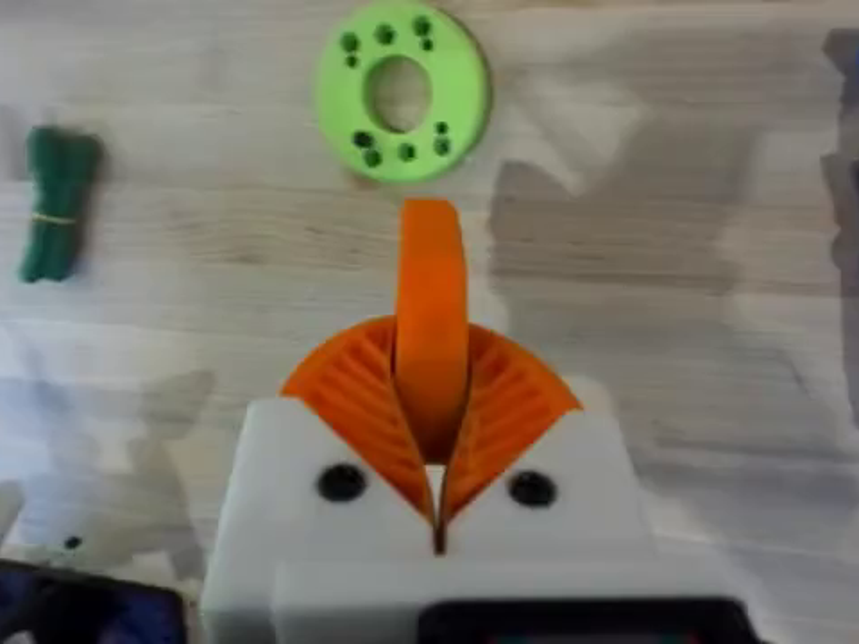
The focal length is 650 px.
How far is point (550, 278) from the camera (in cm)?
35.8
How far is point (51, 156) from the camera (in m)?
0.378
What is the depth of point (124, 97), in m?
0.385
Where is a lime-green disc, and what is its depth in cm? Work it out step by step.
Position in the image: (389, 29)
Opposite edges: (315, 92), (487, 92)
Apparent size = 487 - 315 = 172 px
True size ≈ 8.9 cm
Distance from the camera = focal length × true size / apparent size = 650 × 8.9 / 172 = 33.6 cm
